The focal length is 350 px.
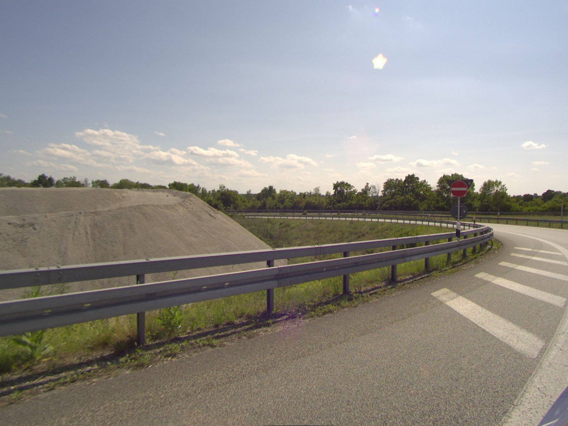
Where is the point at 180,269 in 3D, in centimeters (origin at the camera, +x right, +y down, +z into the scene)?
(-909, 480, 3145)

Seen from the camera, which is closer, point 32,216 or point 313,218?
point 32,216

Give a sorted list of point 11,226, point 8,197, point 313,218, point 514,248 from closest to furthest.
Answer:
point 514,248 < point 11,226 < point 8,197 < point 313,218

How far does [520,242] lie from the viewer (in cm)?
1826

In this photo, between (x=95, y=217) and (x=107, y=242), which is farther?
(x=95, y=217)

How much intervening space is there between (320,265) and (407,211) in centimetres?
4416

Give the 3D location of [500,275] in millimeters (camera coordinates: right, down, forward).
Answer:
(5323, 1482, 8446)

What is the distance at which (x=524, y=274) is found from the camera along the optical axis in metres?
8.49

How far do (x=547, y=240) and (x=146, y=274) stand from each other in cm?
2845

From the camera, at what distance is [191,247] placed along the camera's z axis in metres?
34.6

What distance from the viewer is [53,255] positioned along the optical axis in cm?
2932

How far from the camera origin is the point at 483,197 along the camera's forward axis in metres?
76.4

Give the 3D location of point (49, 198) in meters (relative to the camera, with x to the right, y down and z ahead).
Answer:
(-25.51, -1.49, 39.62)

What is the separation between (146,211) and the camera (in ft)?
118

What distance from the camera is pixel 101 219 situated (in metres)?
33.5

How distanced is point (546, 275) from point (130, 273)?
93.3 ft

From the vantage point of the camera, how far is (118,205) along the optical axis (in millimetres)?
42549

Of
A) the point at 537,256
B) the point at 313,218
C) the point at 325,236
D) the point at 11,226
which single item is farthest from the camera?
the point at 313,218

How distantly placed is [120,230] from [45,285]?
750 cm

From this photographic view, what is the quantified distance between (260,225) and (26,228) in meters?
42.8

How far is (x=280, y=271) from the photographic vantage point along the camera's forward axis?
3940 cm

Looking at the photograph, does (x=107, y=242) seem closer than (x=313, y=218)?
Yes

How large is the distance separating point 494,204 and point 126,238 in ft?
238
